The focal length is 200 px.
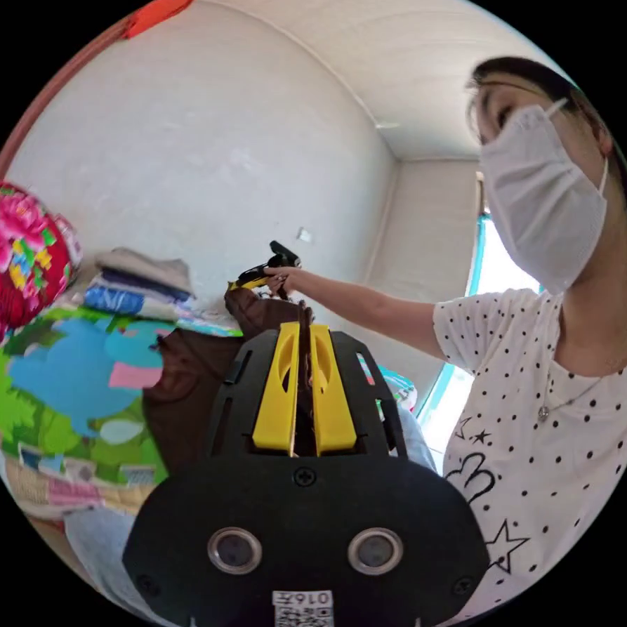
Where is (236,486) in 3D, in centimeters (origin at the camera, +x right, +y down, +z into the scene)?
(-2.1, 4.8, 3.9)

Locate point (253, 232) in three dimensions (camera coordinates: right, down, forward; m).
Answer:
(-0.447, -0.614, 1.372)

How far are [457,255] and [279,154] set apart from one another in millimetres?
2053

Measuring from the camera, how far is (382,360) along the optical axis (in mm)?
2338

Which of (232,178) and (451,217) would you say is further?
(451,217)

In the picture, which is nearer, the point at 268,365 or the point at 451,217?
the point at 268,365

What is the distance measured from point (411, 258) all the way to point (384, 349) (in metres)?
1.178

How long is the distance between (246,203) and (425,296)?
6.692 feet

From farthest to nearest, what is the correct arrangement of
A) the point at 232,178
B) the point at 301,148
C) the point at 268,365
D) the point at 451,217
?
1. the point at 451,217
2. the point at 301,148
3. the point at 232,178
4. the point at 268,365

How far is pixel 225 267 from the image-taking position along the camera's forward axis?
4.318 ft

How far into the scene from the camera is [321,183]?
1613mm

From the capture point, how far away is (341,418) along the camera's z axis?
0.067 meters

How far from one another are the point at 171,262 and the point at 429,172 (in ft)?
10.073

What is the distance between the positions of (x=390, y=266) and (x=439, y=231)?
2.534ft

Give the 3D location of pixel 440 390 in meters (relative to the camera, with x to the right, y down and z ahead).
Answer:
(1.452, 0.859, 1.866)

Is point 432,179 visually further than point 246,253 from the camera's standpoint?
Yes

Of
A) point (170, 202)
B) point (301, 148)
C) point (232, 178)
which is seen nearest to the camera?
point (170, 202)

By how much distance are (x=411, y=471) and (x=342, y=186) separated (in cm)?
224.5

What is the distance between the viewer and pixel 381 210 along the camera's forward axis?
235.1 centimetres

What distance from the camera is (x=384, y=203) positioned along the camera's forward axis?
92.48 inches

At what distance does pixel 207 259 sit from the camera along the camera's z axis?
1208 millimetres

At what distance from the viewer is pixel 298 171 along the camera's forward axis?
1.425 metres

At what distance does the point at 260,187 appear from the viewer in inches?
50.00
